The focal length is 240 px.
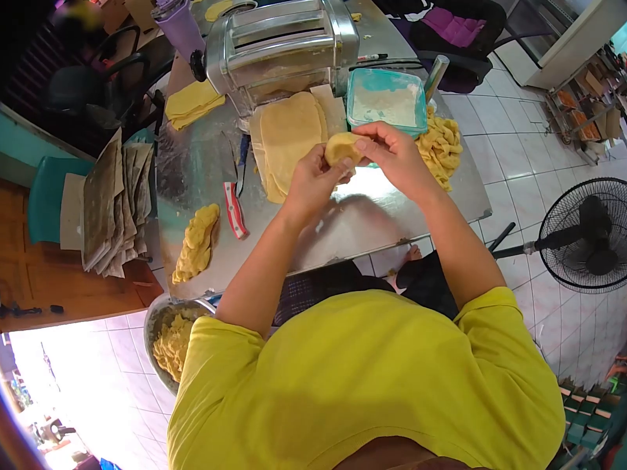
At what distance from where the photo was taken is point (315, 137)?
0.395 metres

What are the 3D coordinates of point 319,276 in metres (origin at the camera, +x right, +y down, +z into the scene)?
(0.013, 0.088, 0.513)

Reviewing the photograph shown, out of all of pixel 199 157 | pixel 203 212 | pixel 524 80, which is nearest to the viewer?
pixel 203 212

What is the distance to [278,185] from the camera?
16.71 inches

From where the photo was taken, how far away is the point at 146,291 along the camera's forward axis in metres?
1.064

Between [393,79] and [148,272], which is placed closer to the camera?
[393,79]

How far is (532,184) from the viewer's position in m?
0.990

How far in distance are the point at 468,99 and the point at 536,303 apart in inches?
51.99

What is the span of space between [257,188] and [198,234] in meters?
0.141

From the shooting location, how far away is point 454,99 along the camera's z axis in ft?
3.597

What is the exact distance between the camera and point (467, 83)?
2.101ft

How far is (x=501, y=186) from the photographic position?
1.030m

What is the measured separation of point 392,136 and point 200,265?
0.391m

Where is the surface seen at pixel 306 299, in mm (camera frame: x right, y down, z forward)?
(-16, 135, 498)

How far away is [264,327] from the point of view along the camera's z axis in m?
0.320

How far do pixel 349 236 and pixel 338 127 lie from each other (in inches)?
7.86

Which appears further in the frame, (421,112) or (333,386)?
(421,112)

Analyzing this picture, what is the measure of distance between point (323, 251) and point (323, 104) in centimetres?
26.7

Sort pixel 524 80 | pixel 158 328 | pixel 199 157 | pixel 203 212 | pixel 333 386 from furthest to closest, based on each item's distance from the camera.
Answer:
pixel 524 80 > pixel 158 328 > pixel 199 157 > pixel 203 212 > pixel 333 386

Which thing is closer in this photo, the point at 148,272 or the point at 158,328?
the point at 158,328

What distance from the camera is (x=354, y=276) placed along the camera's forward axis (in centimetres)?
56.5

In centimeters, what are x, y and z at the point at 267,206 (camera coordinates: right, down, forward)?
(-8.7, -5.3, 44.3)

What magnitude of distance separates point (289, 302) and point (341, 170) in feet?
1.032
